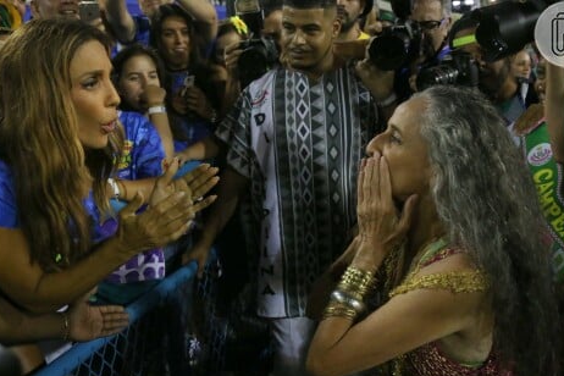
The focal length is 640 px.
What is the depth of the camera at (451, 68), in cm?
227.5
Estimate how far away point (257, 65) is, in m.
2.60
